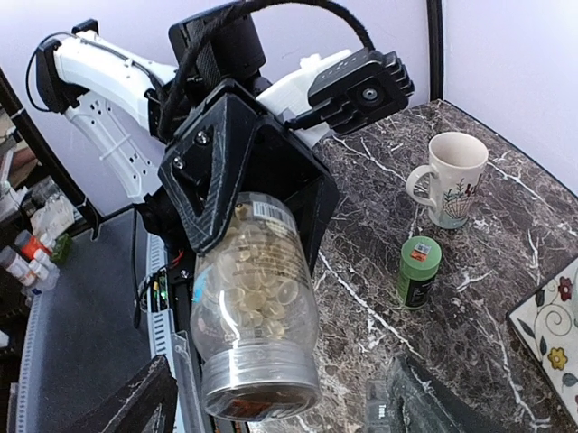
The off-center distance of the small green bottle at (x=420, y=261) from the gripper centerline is 15.9 cm right.
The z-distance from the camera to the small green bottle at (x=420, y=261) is 32.8 cm.
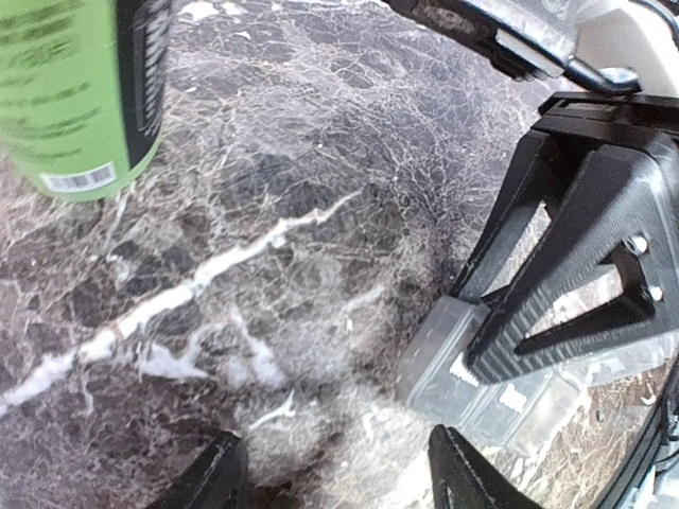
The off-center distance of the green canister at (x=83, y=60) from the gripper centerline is 4.0 cm left.
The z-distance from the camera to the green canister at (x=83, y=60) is 4.1 cm.
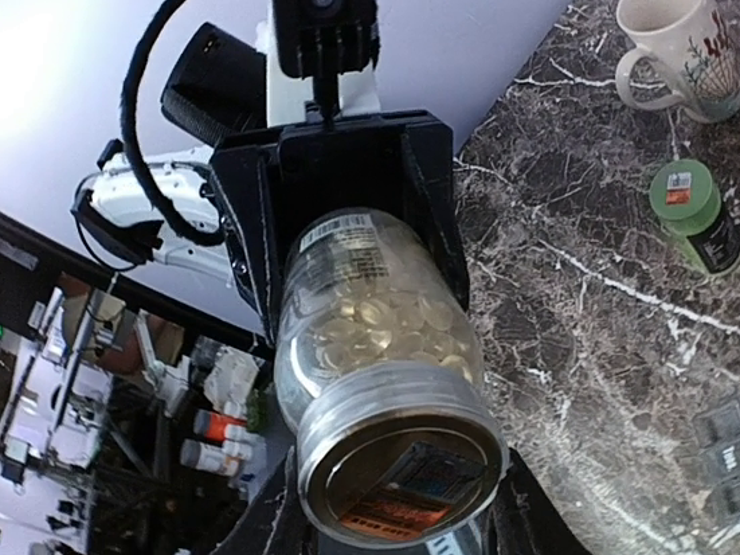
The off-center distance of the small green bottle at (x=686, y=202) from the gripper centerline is 19.4 cm right.
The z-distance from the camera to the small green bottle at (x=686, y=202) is 26.8 cm.
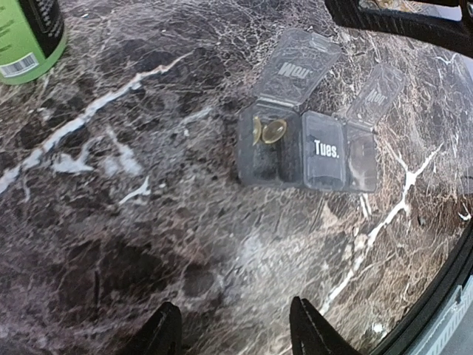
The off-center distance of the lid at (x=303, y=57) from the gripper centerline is 2.7 cm right.
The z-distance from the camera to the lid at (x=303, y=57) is 9.3 cm.
